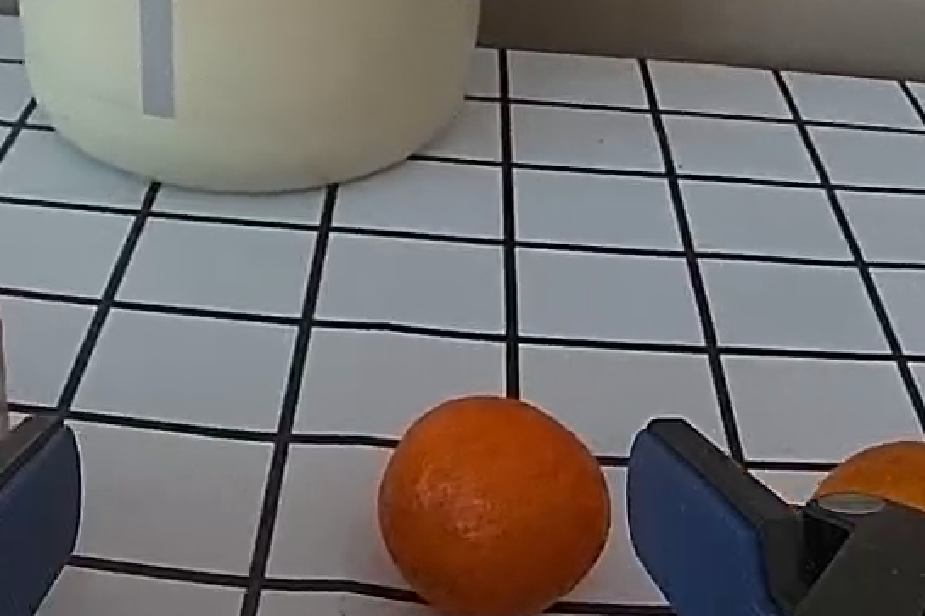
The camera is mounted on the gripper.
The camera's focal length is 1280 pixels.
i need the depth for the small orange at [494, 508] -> The depth is 20.2 centimeters.
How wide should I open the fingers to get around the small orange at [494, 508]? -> My estimate is 3.9 centimeters.
